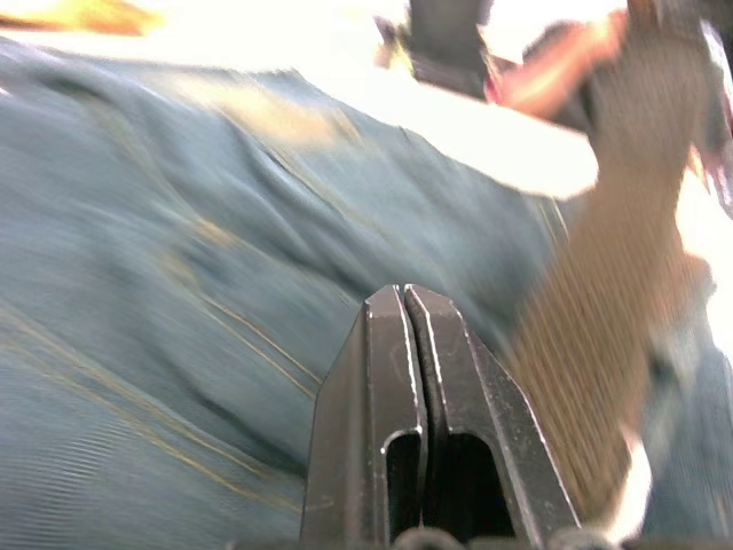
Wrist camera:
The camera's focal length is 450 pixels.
From where this photo was taken, how far away is pixel (426,500)? -> 6.2 centimetres.
Is pixel (147,213) or pixel (219,366) the nearer one? -> Pixel (219,366).
need distance pixel (426,500) to pixel (147,213) -> 16.0 centimetres.
What distance is pixel (225,480) from the camera at? -> 10.6 centimetres.
Between pixel (184,403) and pixel (228,531), which is at greater depth? -> Pixel (184,403).
